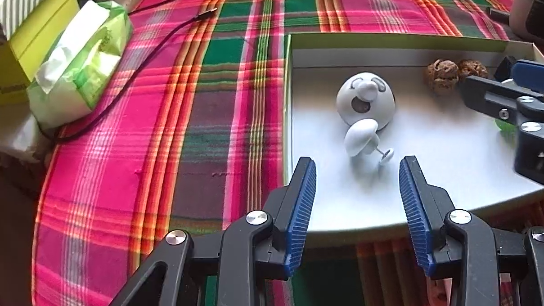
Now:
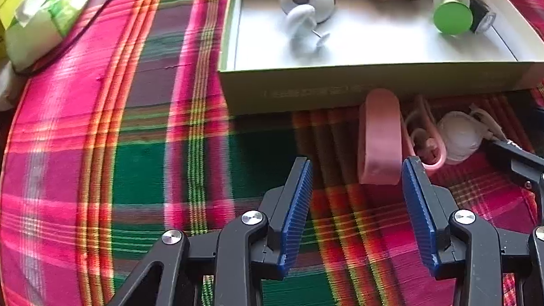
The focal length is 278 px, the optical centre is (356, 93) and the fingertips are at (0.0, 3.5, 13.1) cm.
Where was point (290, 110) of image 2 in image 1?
[354, 243]
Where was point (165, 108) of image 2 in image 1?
[216, 225]
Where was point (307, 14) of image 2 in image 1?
[372, 134]
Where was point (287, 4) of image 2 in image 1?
[346, 110]
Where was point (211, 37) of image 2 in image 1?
[261, 141]
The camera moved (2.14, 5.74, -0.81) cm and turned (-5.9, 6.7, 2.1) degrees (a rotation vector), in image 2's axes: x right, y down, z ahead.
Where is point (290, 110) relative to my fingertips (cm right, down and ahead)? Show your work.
In image 1: (354, 243)
Lens distortion: too large to triangulate
Depth by eye ≈ 14.9 cm
Right of the camera = (x − centre x) × depth / focal length = (290 − 356) × 14.9 / 278 = -3.5 cm
Down from the camera = (y − centre y) × depth / focal length = (110 − 93) × 14.9 / 278 = 0.9 cm
From the fingertips = (right, down, depth) − fingertips = (-3.5, 0.9, 14.9) − (0.0, 3.5, 13.1) = (-3.5, -2.6, 1.8) cm
Between the fingers? no
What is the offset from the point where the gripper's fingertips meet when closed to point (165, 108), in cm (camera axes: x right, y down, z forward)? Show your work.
In image 1: (216, 225)
Lens distortion: too large to triangulate
Depth by eye ≈ 13.9 cm
Right of the camera ≈ -11.5 cm
Down from the camera ≈ 0.9 cm
From the fingertips = (right, down, depth) − fingertips = (-11.5, 0.9, 13.9) − (0.0, 3.5, 13.1) = (-11.5, -2.6, 0.8) cm
Between the fingers? no
